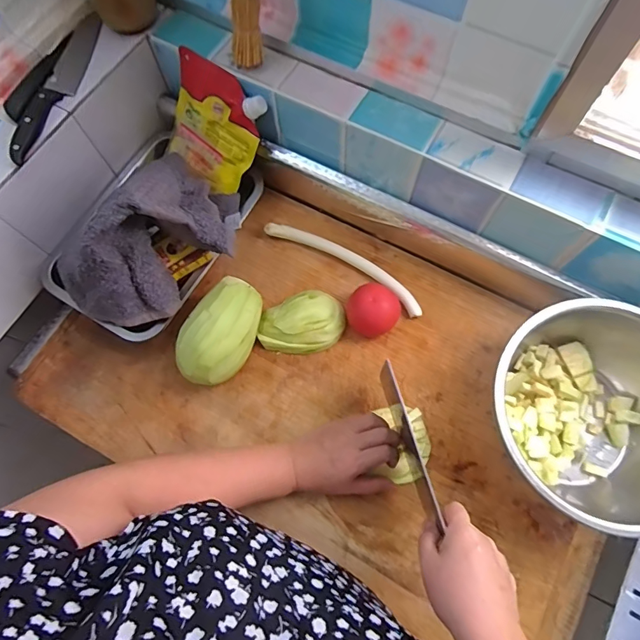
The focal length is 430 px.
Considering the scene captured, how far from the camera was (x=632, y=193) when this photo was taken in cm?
46.0

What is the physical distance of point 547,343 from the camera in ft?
1.807

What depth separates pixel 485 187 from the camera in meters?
0.474

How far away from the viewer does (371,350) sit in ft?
1.879

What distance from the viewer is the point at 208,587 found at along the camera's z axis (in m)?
0.271

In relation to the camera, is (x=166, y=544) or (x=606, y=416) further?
(x=606, y=416)

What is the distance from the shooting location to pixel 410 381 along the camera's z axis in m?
0.558

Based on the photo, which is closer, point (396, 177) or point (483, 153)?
point (483, 153)

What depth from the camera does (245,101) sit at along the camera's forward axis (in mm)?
531

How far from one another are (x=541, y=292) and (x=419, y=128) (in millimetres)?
277

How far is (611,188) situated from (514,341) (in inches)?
7.69

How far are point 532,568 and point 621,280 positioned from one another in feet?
1.139

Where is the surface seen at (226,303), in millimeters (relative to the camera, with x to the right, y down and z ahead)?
(-112, -20, 510)

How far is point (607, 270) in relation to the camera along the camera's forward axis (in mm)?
491

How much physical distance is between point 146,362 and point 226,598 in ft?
1.235

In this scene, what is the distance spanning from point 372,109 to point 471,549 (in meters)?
0.474

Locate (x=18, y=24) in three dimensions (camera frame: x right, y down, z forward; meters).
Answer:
(-0.364, -0.356, 0.515)

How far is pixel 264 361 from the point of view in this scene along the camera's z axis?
1.890 ft

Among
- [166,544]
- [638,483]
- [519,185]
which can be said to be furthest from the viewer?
[638,483]

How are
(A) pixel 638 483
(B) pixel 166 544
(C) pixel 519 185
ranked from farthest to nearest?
(A) pixel 638 483
(C) pixel 519 185
(B) pixel 166 544

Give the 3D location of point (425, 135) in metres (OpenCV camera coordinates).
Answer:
(0.123, -0.213, 0.494)

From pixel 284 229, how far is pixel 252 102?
0.553 ft

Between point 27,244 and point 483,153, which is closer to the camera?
point 483,153
